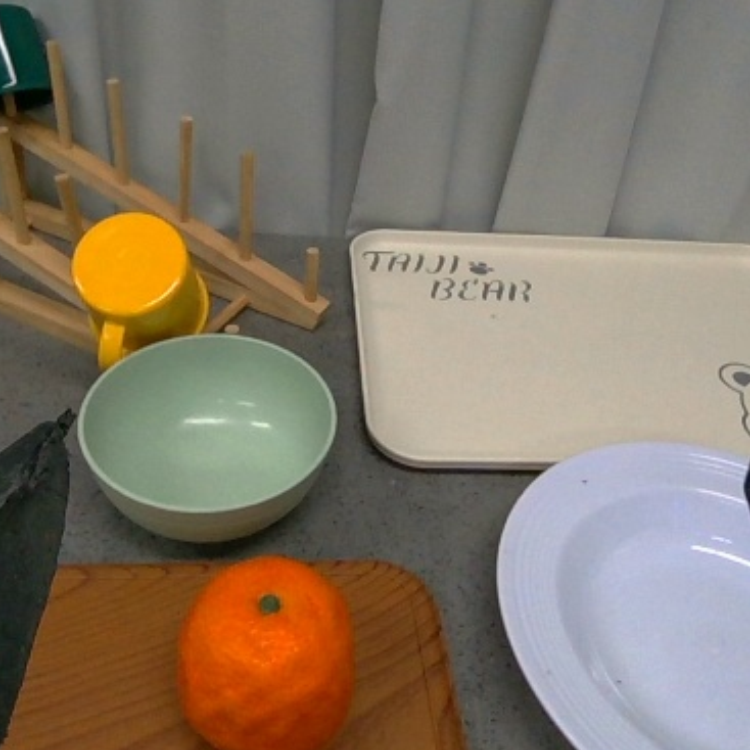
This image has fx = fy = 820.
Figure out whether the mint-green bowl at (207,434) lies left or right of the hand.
left

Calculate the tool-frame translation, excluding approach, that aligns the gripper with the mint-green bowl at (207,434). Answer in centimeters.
left by 8 centimeters; down by 24 centimeters

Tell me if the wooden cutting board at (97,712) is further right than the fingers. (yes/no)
no

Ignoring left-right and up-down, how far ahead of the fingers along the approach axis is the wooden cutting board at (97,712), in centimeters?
approximately 13 centimeters

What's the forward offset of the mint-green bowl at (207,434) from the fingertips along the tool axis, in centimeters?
approximately 31 centimeters

